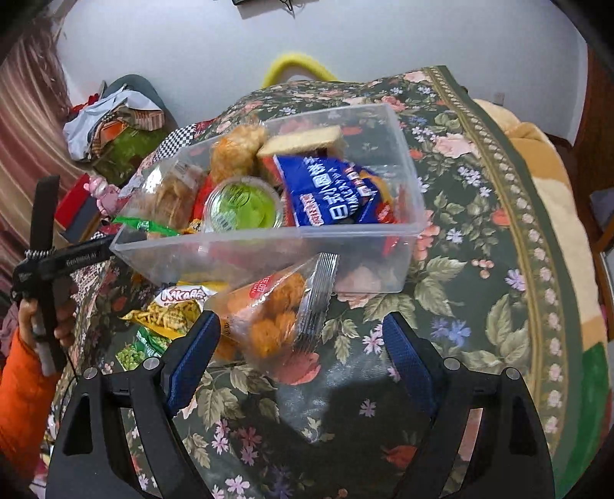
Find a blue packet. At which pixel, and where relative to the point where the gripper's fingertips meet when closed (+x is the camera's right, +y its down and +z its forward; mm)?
[330, 192], offset (17, -75, 11)

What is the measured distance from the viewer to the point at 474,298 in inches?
4.87

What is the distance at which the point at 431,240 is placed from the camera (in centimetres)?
16.3

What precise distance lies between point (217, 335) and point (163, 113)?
159.7 cm

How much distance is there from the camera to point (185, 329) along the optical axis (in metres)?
0.133

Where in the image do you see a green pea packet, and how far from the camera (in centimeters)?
(142, 346), 15.1 centimeters

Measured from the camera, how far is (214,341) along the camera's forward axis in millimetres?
100

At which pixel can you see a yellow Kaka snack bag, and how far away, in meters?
(173, 311), 0.142 meters

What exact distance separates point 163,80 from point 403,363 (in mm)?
1750

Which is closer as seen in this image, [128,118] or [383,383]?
[383,383]

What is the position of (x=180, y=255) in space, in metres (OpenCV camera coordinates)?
(-0.084, 0.000, 0.152)

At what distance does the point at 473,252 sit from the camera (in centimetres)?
14.2

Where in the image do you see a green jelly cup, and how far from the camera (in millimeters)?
(242, 207), 167 millimeters

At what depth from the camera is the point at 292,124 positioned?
0.684 feet

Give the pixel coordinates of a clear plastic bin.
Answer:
(357, 234)

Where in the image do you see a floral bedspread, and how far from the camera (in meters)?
[480,269], 0.133 meters

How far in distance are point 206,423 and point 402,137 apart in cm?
23.5

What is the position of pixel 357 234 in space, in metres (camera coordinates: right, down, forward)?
(0.026, -0.009, 0.103)

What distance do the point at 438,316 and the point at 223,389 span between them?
0.149 meters

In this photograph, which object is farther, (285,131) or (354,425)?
(285,131)

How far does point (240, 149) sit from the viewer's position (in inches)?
6.66

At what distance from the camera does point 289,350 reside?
0.118 meters
